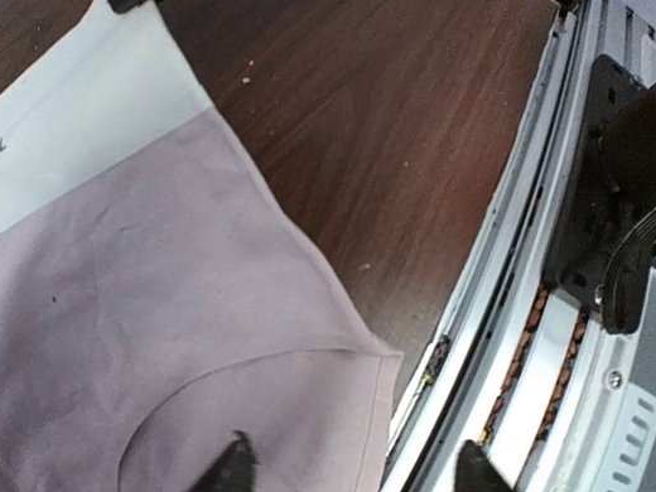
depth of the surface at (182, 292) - 17 cm
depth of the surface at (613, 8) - 29 cm
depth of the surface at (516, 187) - 22 cm
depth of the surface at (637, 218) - 19 cm
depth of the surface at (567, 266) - 19 cm
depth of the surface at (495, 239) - 21 cm
